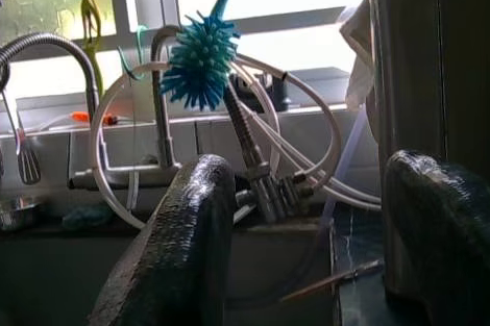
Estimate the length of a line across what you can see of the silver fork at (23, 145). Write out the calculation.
Real size ≈ 13.2 cm
Edge pixels: (14, 98), (32, 184)
Size in pixels = √((32 − 14)² + (184 − 98)²) = 88 px
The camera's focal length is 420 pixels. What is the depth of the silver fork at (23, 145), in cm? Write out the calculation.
Distance = focal length × real size / size in pixels = 420 × 13.2 / 88 = 63.0 cm
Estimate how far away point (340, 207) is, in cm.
51.0
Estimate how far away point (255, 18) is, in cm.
57.0
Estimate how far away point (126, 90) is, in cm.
57.8
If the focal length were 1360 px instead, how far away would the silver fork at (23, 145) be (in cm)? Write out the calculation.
Distance = focal length × real size / size in pixels = 1360 × 13.2 / 88 = 204.0 cm
